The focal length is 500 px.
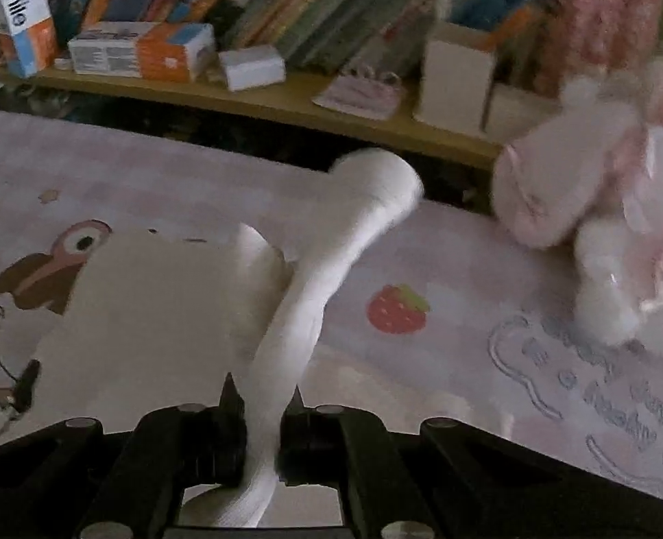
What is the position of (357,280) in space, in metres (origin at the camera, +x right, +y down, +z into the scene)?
(0.017, 0.007, 0.332)

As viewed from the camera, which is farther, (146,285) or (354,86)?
(354,86)

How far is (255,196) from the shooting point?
0.385 metres

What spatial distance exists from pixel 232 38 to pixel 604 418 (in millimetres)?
431

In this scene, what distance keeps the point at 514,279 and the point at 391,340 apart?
101 mm

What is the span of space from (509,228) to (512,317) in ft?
0.224

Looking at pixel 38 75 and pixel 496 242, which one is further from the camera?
pixel 38 75

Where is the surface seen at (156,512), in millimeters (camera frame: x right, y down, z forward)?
(-22, 32, 59)

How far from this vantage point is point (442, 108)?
1.216 ft

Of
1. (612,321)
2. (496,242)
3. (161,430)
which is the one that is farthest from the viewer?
(496,242)

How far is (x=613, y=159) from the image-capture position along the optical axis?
0.872ft

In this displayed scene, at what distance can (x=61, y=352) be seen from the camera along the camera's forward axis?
0.249 m

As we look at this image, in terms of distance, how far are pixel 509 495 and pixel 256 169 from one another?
369mm

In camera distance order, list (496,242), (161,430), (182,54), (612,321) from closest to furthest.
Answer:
(161,430) → (612,321) → (496,242) → (182,54)

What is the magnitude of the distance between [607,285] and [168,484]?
0.275 metres

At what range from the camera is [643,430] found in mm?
260

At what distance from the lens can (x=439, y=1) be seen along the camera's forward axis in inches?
14.02

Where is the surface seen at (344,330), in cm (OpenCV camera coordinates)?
(0.8, 3.6, 30.6)

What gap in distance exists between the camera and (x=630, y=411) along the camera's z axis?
269 millimetres

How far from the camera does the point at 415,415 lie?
25.3 cm

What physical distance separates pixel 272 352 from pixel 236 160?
1.089 feet

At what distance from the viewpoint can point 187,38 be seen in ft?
1.361

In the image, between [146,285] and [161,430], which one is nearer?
[161,430]
